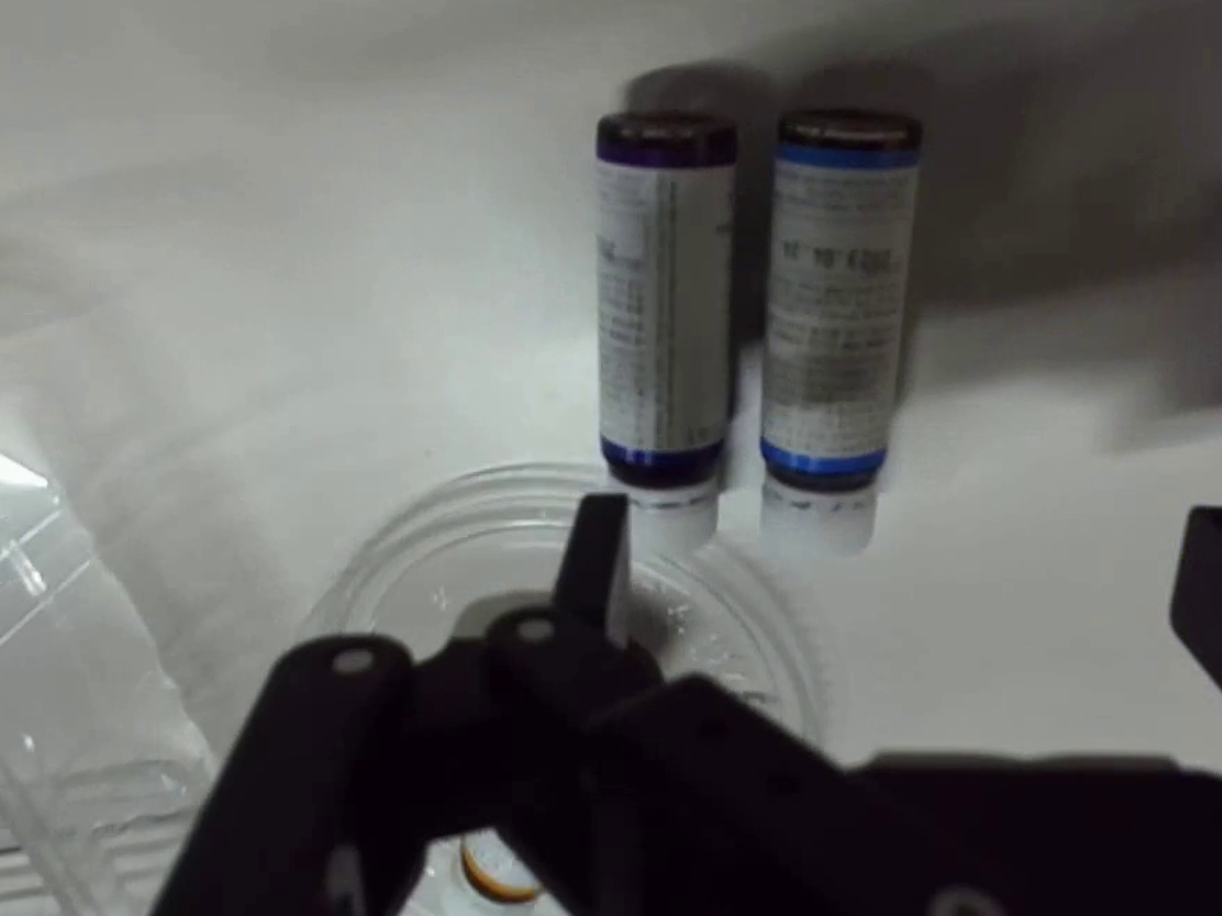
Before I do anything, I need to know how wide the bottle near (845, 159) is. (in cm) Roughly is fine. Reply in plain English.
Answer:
Width-wise, the bottle near (845, 159) comes in at 2 cm.
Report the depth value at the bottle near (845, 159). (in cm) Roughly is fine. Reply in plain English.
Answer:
The bottle near (845, 159) has a depth from the camera of 16 cm.
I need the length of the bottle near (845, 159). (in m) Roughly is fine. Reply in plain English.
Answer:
Tip to tip, the bottle near (845, 159) measures about 0.08 m.
